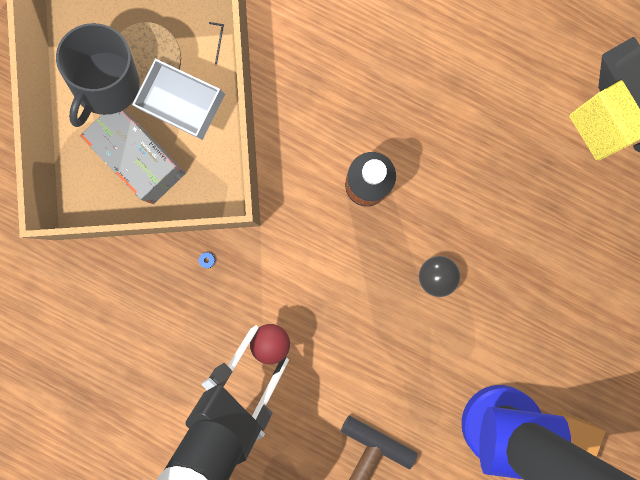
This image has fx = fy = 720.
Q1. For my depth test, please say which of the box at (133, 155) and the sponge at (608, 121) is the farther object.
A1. box

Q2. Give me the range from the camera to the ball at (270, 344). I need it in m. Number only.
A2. 0.910

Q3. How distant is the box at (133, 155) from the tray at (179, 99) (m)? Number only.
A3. 0.098

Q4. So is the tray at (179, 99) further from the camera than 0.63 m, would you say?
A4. Yes.

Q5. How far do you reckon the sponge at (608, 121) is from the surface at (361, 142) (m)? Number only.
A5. 0.399

